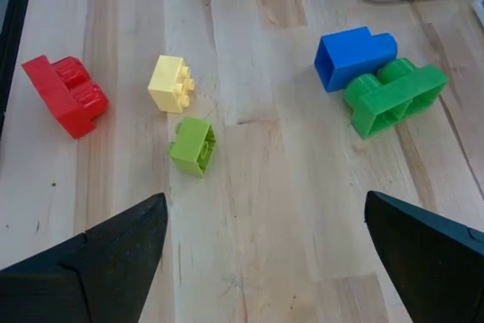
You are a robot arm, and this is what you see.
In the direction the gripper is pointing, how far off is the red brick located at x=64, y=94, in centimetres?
The red brick located at x=64, y=94: 12 centimetres.
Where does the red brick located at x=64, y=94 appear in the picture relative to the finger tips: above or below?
In the picture, the red brick located at x=64, y=94 is above the finger tips.
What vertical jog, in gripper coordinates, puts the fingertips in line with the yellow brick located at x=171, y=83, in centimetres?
It's 3 centimetres up in the gripper's frame.
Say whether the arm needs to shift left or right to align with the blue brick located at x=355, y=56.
Hmm, right.
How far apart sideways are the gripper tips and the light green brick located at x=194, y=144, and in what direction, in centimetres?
Looks like 5 centimetres left.
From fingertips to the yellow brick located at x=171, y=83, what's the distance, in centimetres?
My estimate: 15 centimetres.
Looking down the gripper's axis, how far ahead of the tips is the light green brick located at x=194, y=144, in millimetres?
92 millimetres ahead.
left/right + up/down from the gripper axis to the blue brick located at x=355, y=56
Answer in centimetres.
You'd move 7 centimetres right and 5 centimetres up.
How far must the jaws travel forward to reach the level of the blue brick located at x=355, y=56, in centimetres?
Roughly 14 centimetres ahead of the tips.
